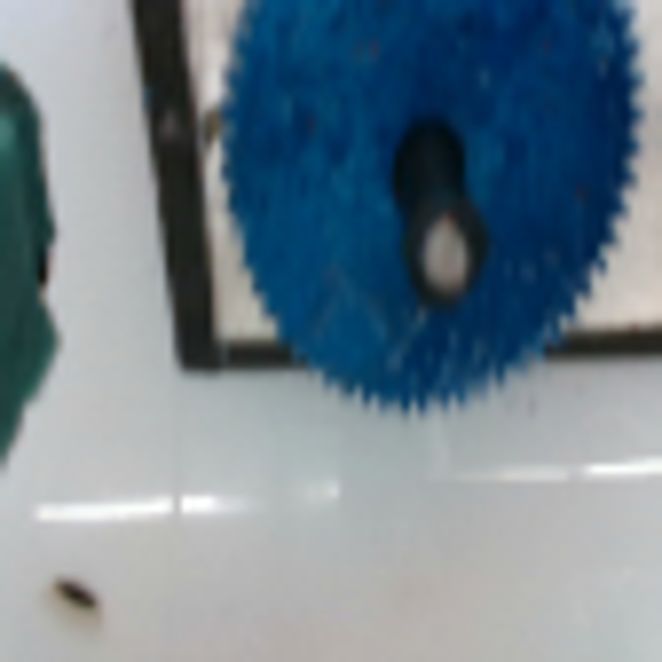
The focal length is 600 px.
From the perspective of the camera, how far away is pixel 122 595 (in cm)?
37.6

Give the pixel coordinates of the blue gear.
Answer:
(397, 177)

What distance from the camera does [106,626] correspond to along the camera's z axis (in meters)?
0.376

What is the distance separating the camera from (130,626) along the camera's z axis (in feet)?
1.243
